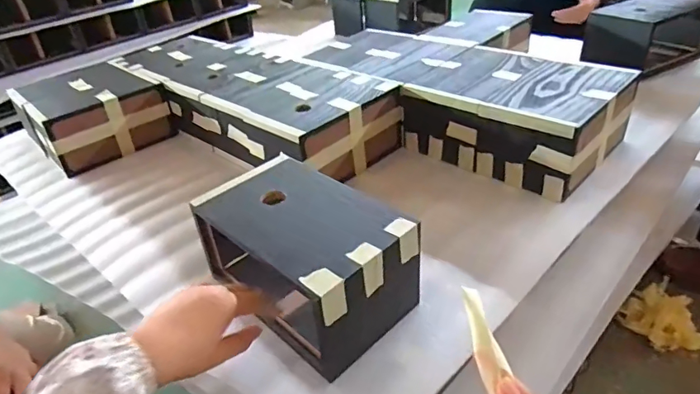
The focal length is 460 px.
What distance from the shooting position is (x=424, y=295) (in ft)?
1.699

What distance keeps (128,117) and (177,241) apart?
0.351 m

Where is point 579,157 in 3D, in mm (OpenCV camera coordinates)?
(292, -51, 604)

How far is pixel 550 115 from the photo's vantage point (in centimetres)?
60.5

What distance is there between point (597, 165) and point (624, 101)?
0.098 metres

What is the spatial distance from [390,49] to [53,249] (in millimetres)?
724

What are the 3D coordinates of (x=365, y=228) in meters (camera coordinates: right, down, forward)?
(0.014, 0.030, 0.441)

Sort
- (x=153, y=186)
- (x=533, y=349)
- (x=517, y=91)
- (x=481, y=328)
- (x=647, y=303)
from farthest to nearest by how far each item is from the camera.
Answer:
1. (x=647, y=303)
2. (x=153, y=186)
3. (x=517, y=91)
4. (x=533, y=349)
5. (x=481, y=328)

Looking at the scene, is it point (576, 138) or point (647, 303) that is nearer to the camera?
point (576, 138)

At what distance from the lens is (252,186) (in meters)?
0.517

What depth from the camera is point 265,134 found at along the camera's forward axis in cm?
67.8

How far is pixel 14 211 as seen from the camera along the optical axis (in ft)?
3.055

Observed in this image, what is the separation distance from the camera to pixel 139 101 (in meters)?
0.843

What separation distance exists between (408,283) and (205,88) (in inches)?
22.05

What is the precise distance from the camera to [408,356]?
1.478 ft

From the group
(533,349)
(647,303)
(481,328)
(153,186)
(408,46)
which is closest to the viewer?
(481,328)

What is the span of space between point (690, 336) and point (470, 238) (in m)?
0.680

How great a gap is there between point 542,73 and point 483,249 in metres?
0.327

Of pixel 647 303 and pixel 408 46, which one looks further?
pixel 647 303

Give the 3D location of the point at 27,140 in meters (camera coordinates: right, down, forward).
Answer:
(-0.677, -0.120, 0.936)

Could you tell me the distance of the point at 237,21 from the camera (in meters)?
1.812

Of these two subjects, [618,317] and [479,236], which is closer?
[479,236]

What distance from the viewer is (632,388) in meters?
0.939
